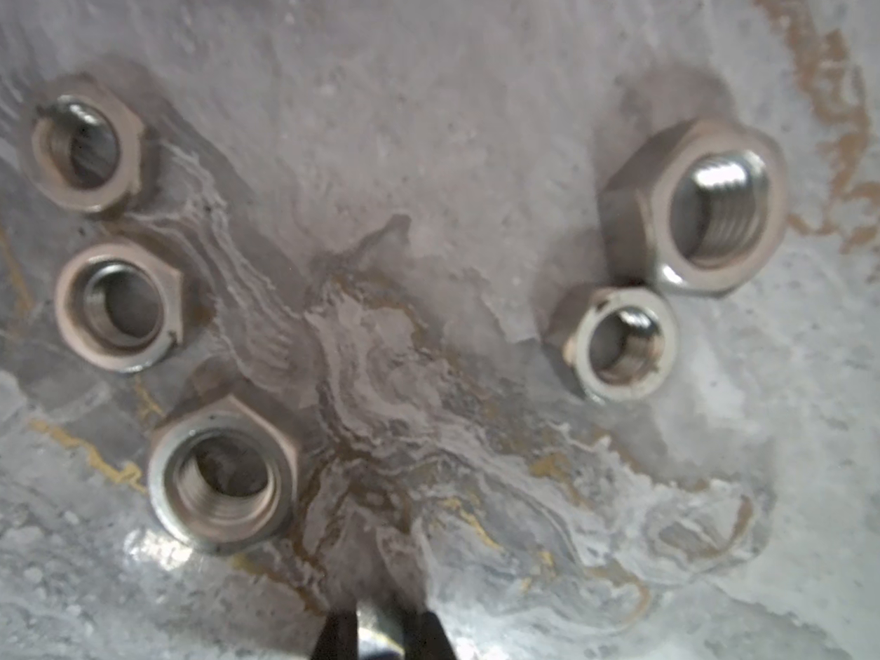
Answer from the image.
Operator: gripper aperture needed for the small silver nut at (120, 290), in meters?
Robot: 0.018 meters
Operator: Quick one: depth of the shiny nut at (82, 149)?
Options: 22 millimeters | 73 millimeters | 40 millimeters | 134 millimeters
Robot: 73 millimeters
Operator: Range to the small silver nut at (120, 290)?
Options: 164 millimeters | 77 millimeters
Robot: 77 millimeters
